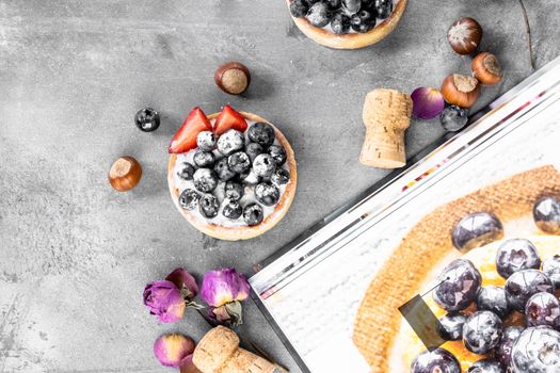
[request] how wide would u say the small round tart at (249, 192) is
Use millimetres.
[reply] 78
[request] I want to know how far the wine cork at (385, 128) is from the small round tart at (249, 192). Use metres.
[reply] 0.090
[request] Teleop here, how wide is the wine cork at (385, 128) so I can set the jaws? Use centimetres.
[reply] 2.5
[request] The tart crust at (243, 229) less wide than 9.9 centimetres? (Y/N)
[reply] Y
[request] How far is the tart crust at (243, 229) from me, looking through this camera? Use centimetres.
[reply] 62.7
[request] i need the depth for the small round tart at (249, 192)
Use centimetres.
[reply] 62.7
